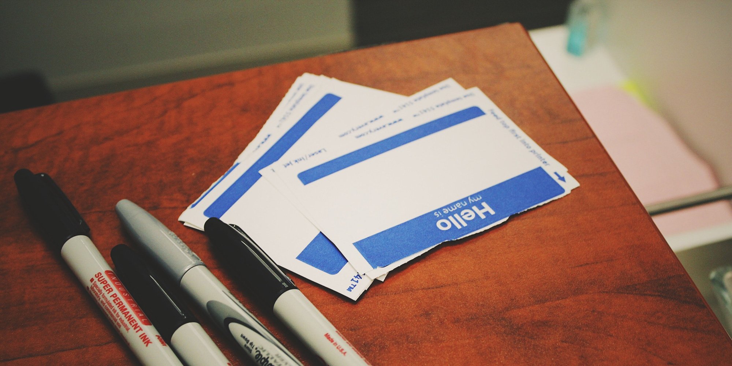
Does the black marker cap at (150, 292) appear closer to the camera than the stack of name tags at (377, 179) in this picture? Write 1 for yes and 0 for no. 1
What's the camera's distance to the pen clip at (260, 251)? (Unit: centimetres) The z-distance from the camera to the pen clip at (260, 251) is 27 cm.
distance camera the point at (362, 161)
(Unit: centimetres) In camera coordinates, the point at (362, 161) has a depth of 32 cm.
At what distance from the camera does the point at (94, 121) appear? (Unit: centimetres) Relative to the camera, the point at (94, 121) sits at a depth of 35 cm.
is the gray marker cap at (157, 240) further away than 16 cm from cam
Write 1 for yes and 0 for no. 1
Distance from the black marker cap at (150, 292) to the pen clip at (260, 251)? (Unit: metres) Going straight from the pen clip at (260, 251) to the black marker cap at (150, 292) covers 0.04 m.
